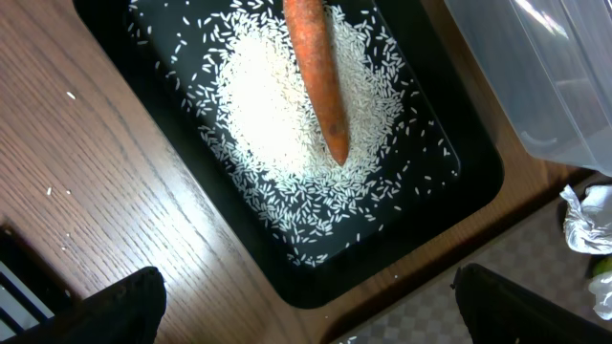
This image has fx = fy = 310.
I'm trying to aim at the black tray near x=309, y=286 — tell me the sideways and up/down shift. 0.1 centimeters to the right, then 12.1 centimeters down.
If I want the fingers aimed exactly at the carrot near x=304, y=15, how do I shift them without going forward? 0.2 centimeters to the left, then 7.5 centimeters up.
How far must the jaws travel forward to reach the level of the black tray near x=309, y=286? About 11.4 centimeters.
Along the gripper's pointing direction, how far is the fingertip plane from the carrot near x=304, y=15? About 15.8 centimeters.
